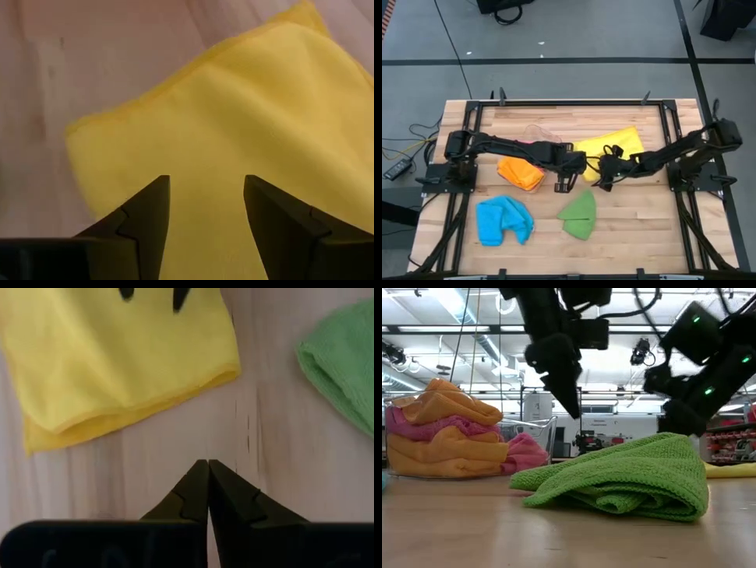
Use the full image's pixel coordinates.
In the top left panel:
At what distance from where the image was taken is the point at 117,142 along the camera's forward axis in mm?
139

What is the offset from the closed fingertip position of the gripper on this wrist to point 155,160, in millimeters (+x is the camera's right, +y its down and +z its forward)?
(-28, -9, 27)

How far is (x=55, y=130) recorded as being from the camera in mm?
142

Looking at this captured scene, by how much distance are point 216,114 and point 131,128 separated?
4.9 cm

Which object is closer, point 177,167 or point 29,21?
point 177,167

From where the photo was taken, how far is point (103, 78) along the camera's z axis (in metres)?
0.159

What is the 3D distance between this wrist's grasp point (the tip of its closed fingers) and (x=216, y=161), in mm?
30

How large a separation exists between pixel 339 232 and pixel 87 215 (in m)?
0.110

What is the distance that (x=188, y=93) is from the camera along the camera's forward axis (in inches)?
5.96

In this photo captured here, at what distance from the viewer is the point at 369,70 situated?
18.7cm

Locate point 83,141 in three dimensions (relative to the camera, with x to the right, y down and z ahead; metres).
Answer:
(-0.057, 0.001, 0.140)

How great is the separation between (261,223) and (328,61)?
0.139 meters

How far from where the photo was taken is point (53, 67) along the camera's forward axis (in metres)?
0.158

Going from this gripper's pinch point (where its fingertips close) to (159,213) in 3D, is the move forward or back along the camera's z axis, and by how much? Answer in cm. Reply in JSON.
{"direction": "back", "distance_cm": 3.0}

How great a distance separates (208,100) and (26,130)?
0.342ft

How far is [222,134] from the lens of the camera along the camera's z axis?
14.3 cm

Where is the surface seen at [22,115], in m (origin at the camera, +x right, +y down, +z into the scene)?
(-0.094, -0.014, 0.143)

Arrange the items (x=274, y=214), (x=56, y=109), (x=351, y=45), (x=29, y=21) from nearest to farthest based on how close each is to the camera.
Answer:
(x=274, y=214) < (x=56, y=109) < (x=29, y=21) < (x=351, y=45)

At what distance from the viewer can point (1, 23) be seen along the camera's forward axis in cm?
16.7

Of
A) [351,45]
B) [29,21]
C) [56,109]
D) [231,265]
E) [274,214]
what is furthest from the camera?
[351,45]

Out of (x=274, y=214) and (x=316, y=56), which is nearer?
(x=274, y=214)

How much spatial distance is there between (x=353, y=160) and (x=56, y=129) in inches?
6.75

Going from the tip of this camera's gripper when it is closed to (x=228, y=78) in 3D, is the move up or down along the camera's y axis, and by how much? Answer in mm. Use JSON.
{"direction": "up", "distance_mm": 57}

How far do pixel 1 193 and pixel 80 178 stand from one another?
3.9cm

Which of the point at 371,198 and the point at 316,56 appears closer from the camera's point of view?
the point at 371,198

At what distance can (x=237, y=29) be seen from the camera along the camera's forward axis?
189mm

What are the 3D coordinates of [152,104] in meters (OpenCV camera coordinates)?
(-0.021, -0.021, 0.150)
